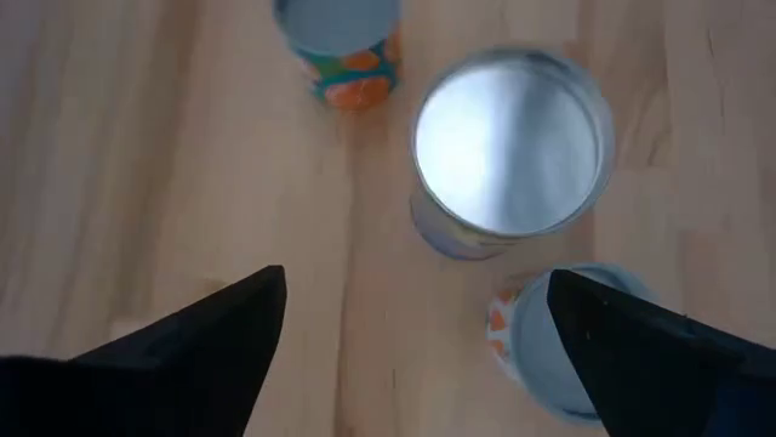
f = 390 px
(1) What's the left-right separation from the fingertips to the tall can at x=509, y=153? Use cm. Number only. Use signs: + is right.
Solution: +2.9
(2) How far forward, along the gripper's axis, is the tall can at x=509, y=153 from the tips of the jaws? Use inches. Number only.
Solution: 1.3
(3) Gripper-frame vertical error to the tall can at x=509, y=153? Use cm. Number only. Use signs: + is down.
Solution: -3.2
